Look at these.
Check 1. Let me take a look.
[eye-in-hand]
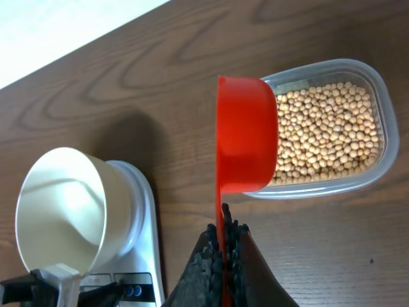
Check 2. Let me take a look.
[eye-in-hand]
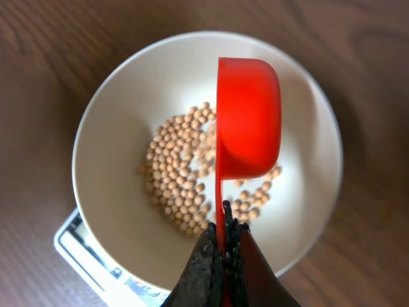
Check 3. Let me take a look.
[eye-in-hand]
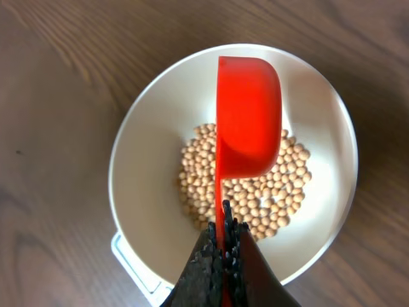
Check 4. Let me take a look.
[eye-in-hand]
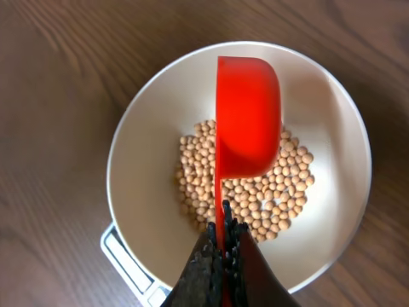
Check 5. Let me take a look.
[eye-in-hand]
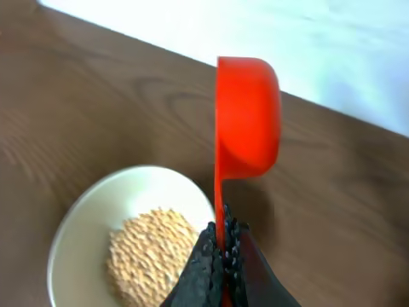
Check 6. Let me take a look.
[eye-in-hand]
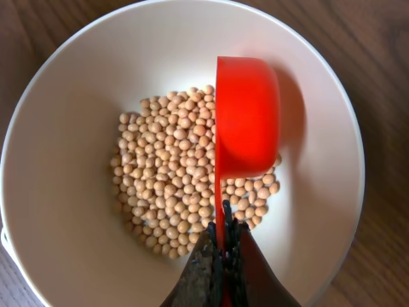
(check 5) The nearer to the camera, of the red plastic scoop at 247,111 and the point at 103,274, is the red plastic scoop at 247,111.
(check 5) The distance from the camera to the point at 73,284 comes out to 28 cm.
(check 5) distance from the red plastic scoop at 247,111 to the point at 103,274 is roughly 28 cm
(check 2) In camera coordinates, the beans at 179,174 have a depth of 23 cm.
